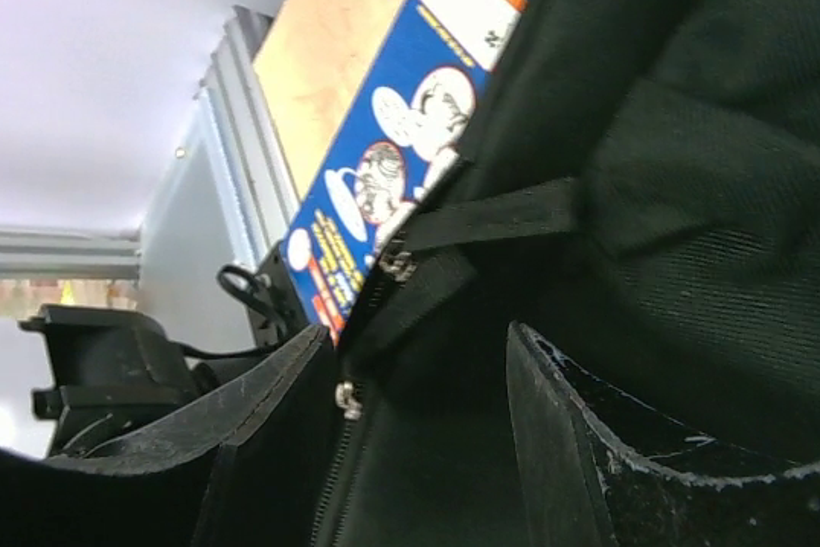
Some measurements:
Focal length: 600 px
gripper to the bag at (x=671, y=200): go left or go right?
For the bag at (x=671, y=200), it's right.
